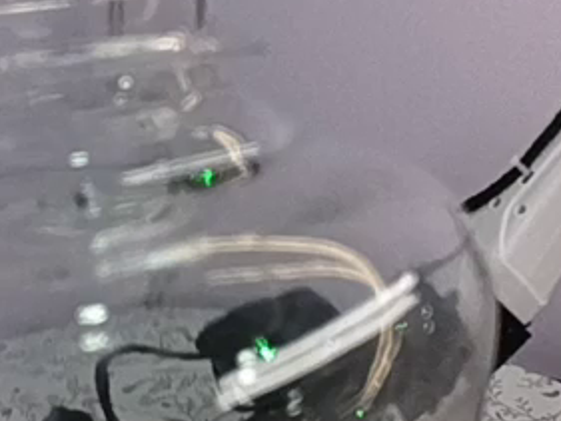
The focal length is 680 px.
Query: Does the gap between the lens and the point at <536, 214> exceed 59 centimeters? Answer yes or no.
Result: No
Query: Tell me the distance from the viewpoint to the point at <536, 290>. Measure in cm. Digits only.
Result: 34.9
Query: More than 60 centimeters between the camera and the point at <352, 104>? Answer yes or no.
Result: Yes
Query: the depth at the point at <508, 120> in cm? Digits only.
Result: 73.0
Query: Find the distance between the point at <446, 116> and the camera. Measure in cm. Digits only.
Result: 76.6
